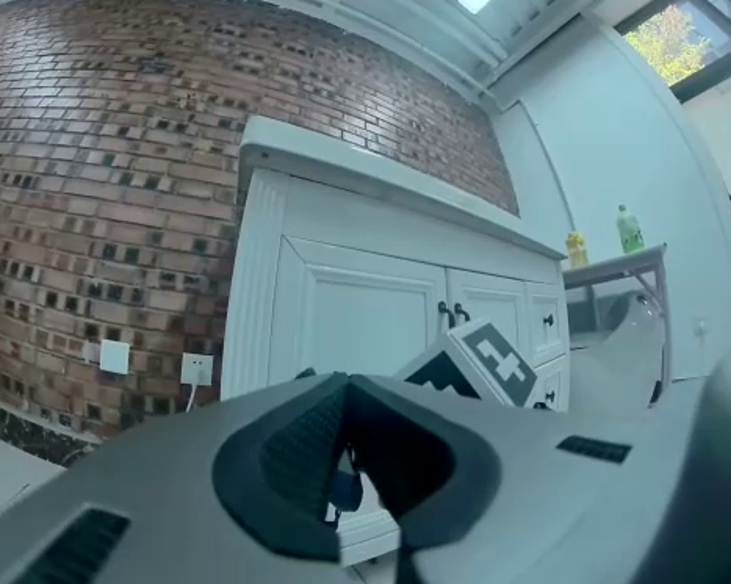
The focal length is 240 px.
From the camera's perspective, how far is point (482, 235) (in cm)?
50.9

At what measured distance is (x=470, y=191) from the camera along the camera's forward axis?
1380mm

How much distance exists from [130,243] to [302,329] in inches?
26.53

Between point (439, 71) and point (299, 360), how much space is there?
2.474 m

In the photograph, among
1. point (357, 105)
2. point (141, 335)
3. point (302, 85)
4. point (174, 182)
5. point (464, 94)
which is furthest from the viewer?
point (464, 94)

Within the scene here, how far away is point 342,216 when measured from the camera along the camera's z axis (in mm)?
332

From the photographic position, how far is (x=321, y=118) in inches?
34.93

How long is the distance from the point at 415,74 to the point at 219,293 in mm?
2027

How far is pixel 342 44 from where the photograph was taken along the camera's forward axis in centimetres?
103.3

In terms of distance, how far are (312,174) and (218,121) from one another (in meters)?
0.757

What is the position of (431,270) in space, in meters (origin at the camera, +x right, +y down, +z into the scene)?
(0.116, -0.037, 0.410)

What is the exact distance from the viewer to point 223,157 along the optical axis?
2.155 feet

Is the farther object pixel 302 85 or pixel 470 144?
pixel 470 144

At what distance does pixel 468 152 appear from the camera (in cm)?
147.9

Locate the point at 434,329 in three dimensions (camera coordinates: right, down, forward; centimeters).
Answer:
(11.6, 6.5, 39.9)

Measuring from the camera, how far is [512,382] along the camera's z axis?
0.123 metres

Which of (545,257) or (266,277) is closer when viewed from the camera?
(266,277)

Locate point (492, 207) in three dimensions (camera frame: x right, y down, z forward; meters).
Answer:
(0.286, -0.180, 0.475)

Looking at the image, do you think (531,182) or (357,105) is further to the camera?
(531,182)

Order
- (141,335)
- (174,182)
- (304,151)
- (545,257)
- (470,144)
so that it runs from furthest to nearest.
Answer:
1. (470,144)
2. (545,257)
3. (174,182)
4. (141,335)
5. (304,151)

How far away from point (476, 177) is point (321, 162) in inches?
62.06

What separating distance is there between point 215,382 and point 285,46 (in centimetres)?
161.5

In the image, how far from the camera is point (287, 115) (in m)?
0.801
